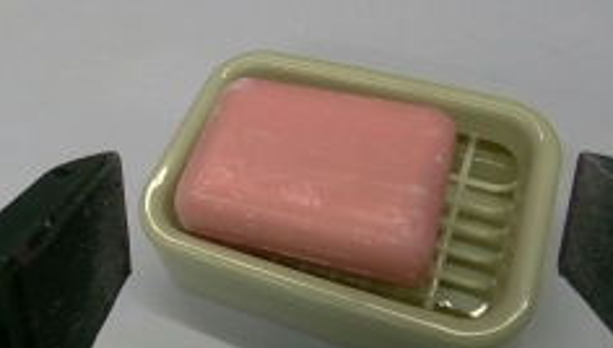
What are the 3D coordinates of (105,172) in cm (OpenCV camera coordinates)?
(-3.2, 0.0, 8.9)

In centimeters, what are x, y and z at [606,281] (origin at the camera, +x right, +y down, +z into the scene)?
(4.7, 1.7, 9.0)

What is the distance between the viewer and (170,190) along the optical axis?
18.1 cm

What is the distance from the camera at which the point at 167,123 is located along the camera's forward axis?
235mm

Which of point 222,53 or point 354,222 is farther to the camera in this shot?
point 222,53

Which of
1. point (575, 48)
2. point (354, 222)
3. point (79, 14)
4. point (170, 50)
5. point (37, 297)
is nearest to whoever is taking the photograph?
point (37, 297)

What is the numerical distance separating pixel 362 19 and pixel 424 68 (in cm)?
4.0

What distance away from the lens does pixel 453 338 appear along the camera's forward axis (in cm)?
14.8

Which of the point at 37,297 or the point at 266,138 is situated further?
the point at 266,138

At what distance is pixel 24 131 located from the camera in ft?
0.80

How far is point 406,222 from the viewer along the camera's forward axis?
0.15 meters

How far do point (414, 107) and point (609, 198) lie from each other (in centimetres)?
8.5

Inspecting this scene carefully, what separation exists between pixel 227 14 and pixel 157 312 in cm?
14.4

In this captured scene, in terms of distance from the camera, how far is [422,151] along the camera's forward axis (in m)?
0.16

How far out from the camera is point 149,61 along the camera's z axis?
255 mm

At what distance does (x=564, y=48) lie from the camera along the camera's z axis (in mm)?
233

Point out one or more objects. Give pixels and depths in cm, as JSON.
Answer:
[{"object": "cream soap dish", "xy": [494, 336], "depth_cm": 14.7}]
